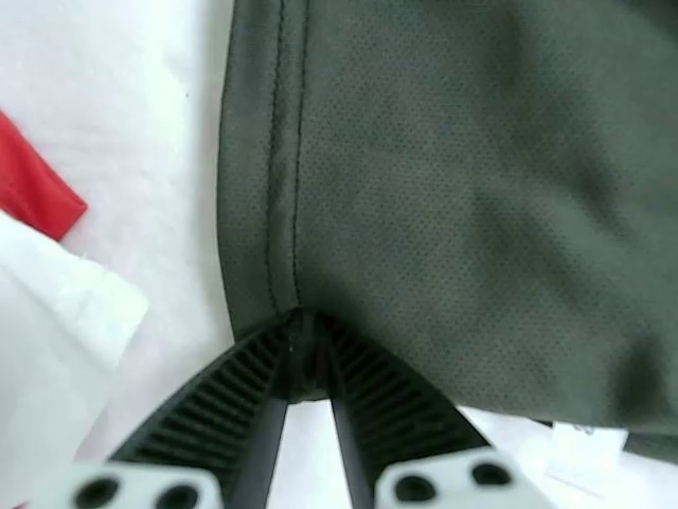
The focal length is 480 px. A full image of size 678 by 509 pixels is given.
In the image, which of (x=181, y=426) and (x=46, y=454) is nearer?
(x=181, y=426)

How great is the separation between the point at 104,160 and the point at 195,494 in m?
0.094

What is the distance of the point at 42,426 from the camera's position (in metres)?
0.116

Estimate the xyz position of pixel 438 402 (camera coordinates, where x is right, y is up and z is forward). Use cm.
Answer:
(1.9, -2.8, 9.2)

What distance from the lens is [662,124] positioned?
0.118 metres

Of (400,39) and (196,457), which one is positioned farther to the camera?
(400,39)

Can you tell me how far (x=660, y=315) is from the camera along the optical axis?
115mm

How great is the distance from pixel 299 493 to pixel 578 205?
0.105 meters

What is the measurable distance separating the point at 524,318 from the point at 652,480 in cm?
6.1

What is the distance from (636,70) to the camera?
0.392 ft

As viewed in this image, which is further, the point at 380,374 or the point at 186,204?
the point at 186,204

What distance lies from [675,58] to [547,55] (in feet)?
0.111

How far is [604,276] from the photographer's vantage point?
115mm

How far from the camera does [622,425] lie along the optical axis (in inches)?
4.70

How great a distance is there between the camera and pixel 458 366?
116mm

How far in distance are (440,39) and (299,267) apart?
68mm

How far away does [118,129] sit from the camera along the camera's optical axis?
0.129 m

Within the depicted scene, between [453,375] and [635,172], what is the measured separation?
0.066 metres

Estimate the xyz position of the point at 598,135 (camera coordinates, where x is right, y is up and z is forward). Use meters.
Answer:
(0.062, 0.029, 0.116)

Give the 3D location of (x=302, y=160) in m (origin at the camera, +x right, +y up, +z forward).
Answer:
(-0.009, 0.024, 0.121)

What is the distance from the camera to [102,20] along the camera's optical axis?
128 mm
